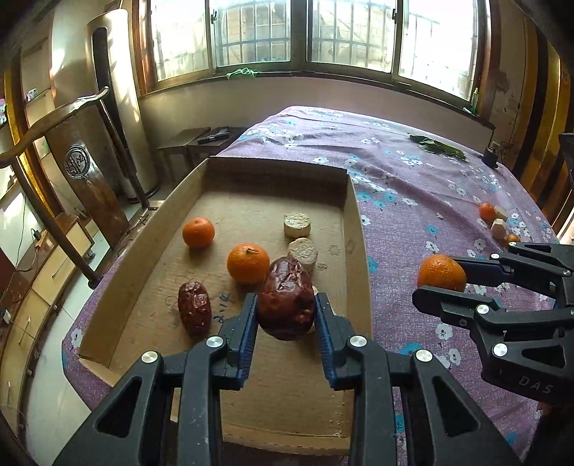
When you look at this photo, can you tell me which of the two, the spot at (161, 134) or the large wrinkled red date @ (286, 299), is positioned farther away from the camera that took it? Between the large wrinkled red date @ (286, 299) and the spot at (161, 134), the one that lies farther from the camera is the spot at (161, 134).
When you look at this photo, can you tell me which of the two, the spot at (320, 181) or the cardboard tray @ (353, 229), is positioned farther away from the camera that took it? Between the cardboard tray @ (353, 229) and the spot at (320, 181), the one that lies farther from the camera is the spot at (320, 181).
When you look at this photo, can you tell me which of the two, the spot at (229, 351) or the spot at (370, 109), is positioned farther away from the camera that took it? Between the spot at (370, 109) and the spot at (229, 351), the one that lies farther from the camera is the spot at (370, 109).
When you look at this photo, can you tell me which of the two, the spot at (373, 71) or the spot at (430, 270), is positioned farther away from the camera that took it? Between the spot at (430, 270) and the spot at (373, 71), the one that lies farther from the camera is the spot at (373, 71).
